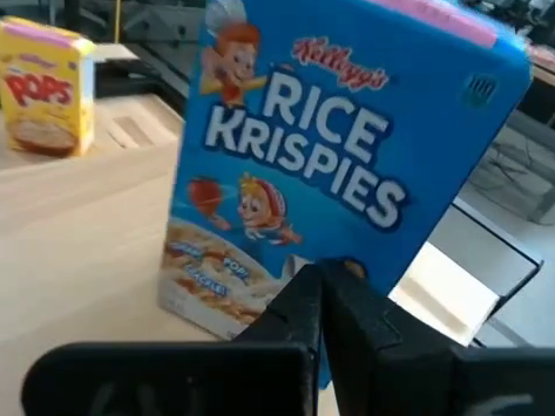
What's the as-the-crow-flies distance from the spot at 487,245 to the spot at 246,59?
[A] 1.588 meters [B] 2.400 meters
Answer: [B]
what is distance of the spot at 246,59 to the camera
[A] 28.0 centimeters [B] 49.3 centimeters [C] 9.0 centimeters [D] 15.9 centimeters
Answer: [C]
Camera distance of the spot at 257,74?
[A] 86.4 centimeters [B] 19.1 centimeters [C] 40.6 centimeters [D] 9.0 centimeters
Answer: [D]
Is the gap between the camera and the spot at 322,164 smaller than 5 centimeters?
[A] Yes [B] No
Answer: [B]
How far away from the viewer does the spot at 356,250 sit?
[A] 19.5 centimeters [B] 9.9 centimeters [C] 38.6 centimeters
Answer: [B]
